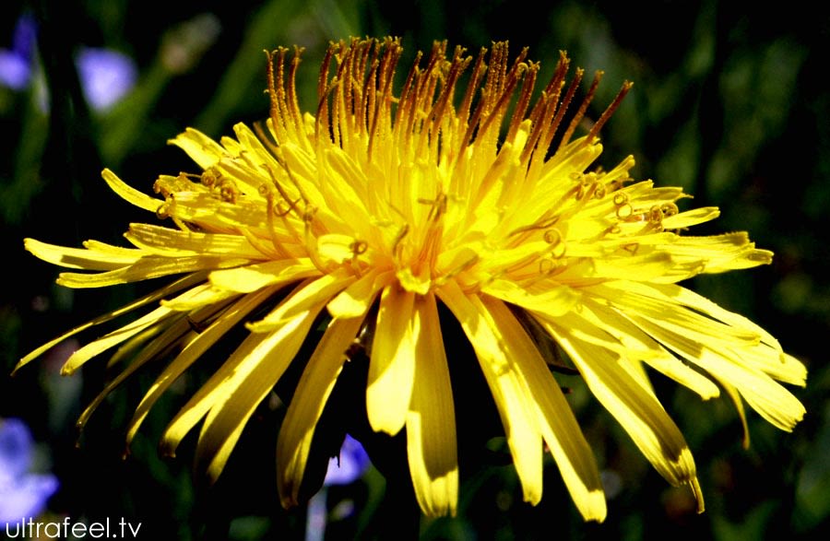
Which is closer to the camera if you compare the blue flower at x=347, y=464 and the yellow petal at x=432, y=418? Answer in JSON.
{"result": "yellow petal"}
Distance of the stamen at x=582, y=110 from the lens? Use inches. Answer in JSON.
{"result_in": 2.9}
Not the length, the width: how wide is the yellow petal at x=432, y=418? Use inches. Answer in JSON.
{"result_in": 0.1}
